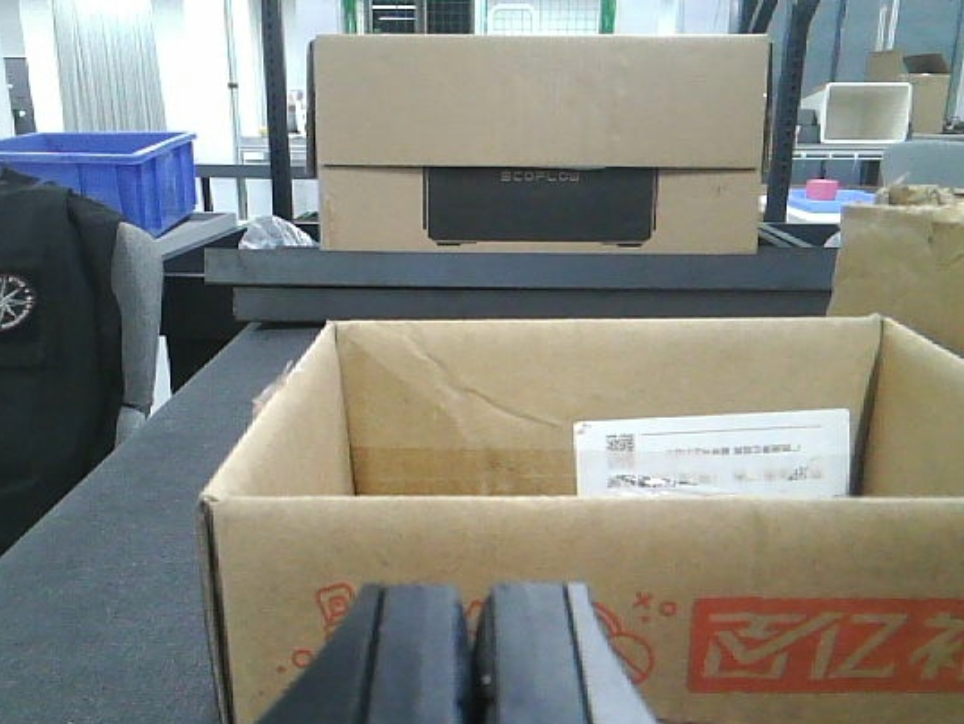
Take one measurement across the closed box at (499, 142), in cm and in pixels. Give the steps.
True size: about 47.6 cm
Endpoints: (315, 142), (761, 144)
Size in pixels = sqrt((761 - 315)^2 + (144 - 142)^2) = 446 px
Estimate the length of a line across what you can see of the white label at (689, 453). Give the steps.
True size: about 10.8 cm
Endpoints: (576, 453), (853, 453)
Size in pixels = 853 - 576 = 277 px
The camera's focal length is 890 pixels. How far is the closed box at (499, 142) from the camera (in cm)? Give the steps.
Depth = focal length * true size / size in pixels = 890 * 47.6 / 446 = 95.0 cm
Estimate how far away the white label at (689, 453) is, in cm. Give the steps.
Depth = focal length * true size / size in pixels = 890 * 10.8 / 277 = 34.7 cm
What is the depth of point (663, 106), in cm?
93.9
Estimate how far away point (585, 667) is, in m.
0.085
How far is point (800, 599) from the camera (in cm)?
20.7
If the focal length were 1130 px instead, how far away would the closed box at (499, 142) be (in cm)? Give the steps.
Depth = focal length * true size / size in pixels = 1130 * 47.6 / 446 = 120.6 cm
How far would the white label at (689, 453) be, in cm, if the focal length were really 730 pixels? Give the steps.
Depth = focal length * true size / size in pixels = 730 * 10.8 / 277 = 28.5 cm
